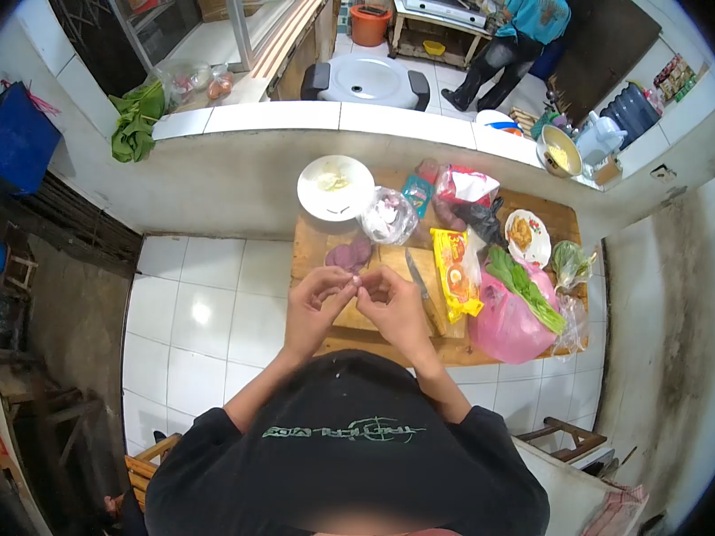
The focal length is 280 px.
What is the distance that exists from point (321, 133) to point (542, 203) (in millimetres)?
845

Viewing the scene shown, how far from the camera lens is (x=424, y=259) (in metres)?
0.72

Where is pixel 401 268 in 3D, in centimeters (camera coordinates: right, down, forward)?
(11.4, 0.2, 71.4)

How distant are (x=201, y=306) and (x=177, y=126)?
102.9 cm

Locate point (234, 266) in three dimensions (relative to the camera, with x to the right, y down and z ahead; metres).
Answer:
(-0.691, -0.009, 1.440)

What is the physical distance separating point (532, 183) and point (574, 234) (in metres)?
0.30

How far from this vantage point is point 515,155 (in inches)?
27.32

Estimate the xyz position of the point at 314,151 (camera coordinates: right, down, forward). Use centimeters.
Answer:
(-12.5, -34.4, 75.2)

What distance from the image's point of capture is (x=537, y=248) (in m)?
0.78

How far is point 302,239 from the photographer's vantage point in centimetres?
74.1

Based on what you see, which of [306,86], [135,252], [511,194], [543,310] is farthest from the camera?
[135,252]

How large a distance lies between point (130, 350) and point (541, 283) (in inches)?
81.72

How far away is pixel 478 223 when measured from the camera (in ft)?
2.32

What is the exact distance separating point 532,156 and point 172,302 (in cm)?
184.8

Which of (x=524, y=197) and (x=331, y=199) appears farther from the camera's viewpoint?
(x=524, y=197)

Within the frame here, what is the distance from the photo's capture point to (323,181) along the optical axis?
74.9 centimetres

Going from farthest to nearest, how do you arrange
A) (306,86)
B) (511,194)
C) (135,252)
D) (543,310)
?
(135,252) > (511,194) > (306,86) > (543,310)

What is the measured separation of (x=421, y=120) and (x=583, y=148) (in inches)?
32.21

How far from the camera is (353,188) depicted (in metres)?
0.77

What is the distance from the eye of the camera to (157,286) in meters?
1.32

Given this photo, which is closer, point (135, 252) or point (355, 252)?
point (355, 252)

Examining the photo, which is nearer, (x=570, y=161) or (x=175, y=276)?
(x=570, y=161)

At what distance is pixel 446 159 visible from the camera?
73.8 centimetres
